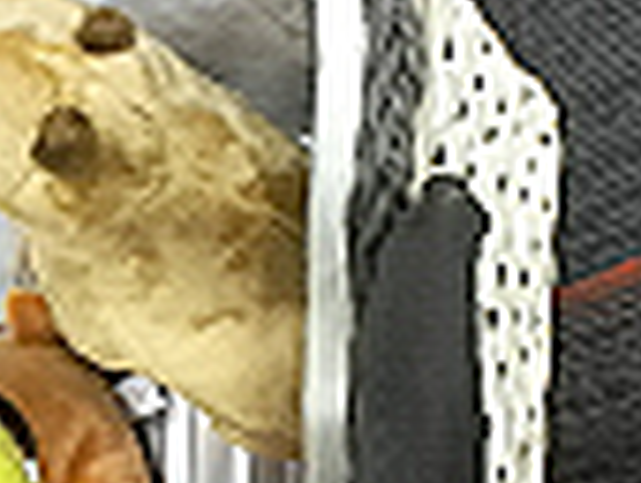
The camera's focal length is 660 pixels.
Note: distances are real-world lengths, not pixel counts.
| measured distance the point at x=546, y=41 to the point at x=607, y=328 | 0.121 metres |
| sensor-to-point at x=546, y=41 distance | 0.292 metres |
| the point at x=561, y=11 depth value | 0.291 metres |
